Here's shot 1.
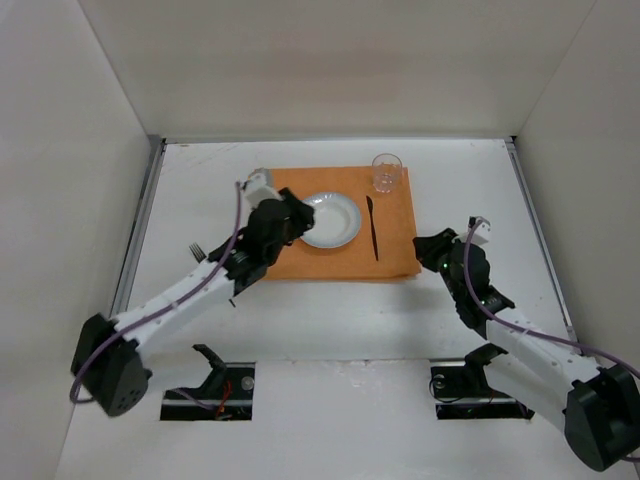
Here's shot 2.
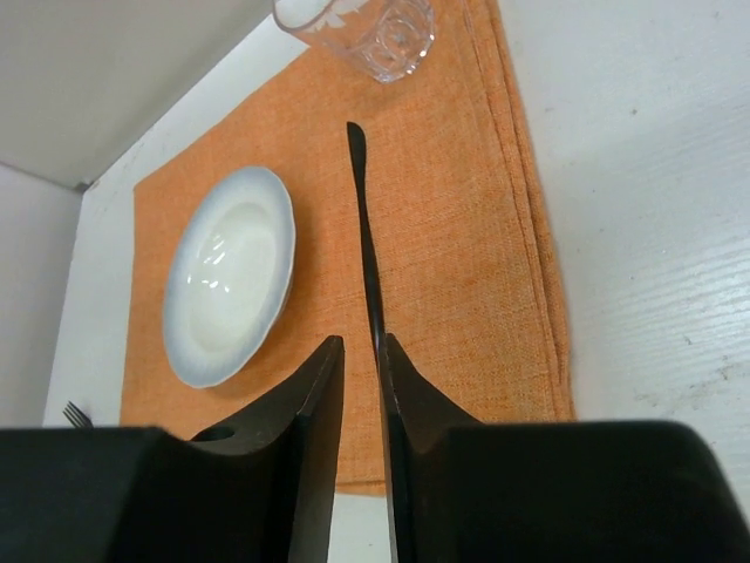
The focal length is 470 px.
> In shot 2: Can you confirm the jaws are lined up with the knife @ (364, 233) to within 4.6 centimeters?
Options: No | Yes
No
